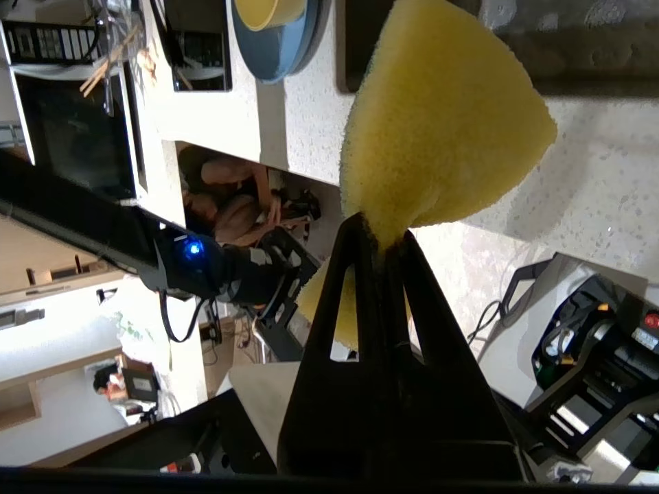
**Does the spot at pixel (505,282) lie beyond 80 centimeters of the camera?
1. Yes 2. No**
1

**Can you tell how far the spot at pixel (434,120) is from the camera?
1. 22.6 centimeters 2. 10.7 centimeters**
2

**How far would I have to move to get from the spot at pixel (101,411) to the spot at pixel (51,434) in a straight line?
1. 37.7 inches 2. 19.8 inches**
2

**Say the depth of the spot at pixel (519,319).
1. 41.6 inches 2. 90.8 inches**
1

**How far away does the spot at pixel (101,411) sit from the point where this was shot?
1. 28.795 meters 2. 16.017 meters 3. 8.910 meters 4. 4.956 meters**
4

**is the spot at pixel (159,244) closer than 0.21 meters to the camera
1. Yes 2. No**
2

